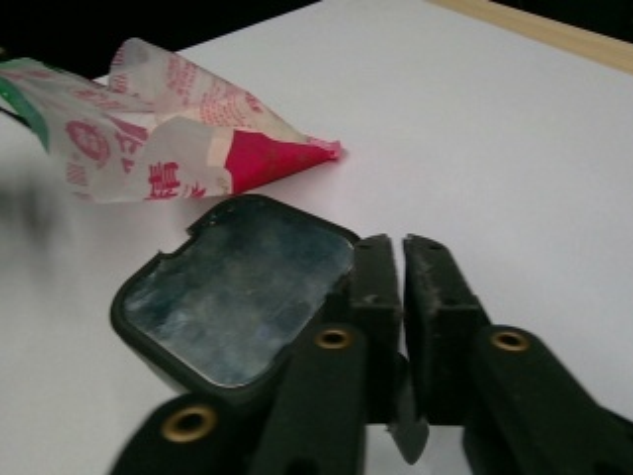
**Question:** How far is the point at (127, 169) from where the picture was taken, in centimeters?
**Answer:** I'd estimate 21.7 centimeters.

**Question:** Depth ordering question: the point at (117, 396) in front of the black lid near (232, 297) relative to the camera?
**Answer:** No.

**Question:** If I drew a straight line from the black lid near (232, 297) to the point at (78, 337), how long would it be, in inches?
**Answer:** It comes to 6.3 inches.

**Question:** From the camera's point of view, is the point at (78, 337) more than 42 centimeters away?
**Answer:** No.

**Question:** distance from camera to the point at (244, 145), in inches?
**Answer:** It's about 10.7 inches away.

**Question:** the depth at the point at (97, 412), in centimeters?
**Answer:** Estimated at 22.1 centimeters.

